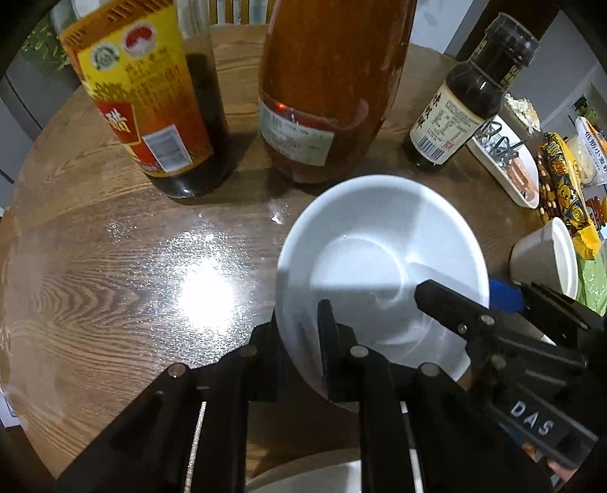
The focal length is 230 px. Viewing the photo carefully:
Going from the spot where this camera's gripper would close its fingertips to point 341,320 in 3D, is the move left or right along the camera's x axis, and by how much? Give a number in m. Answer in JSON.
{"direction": "right", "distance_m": 0.022}

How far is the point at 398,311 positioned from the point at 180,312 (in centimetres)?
13.5

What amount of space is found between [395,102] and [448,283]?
19.5cm

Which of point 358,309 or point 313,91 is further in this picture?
point 358,309

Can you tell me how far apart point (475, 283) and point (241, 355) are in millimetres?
123

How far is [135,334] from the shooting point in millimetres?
115

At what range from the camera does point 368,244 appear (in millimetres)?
141

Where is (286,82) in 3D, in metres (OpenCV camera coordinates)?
(-0.007, -0.067, 0.077)

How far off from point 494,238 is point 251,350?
0.225 metres

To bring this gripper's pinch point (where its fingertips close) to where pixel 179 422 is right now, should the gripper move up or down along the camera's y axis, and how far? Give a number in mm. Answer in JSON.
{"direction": "down", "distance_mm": 17}

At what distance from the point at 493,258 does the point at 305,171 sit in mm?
183

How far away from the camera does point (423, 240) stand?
4.98 inches

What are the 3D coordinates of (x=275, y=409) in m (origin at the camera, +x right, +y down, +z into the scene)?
(-0.018, 0.097, 0.114)

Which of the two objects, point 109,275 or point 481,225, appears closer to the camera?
point 109,275

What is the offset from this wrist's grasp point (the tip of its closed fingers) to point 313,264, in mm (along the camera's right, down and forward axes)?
(5, -25, 0)

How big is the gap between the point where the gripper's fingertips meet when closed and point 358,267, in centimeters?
4.1

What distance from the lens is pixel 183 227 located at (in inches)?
5.45

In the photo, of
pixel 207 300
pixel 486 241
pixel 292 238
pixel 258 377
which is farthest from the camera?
pixel 486 241

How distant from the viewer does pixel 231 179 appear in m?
0.151

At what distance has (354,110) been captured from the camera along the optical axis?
3.44 inches

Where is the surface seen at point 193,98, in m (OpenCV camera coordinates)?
(-0.047, -0.063, 0.075)

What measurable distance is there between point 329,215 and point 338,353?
0.066 meters

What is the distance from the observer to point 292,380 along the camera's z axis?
12.1 cm

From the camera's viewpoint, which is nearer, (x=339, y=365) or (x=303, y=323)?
(x=339, y=365)

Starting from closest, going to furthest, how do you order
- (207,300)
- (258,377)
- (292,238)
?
1. (258,377)
2. (292,238)
3. (207,300)

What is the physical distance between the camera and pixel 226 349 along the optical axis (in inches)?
4.79

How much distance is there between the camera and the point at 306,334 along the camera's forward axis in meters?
0.110
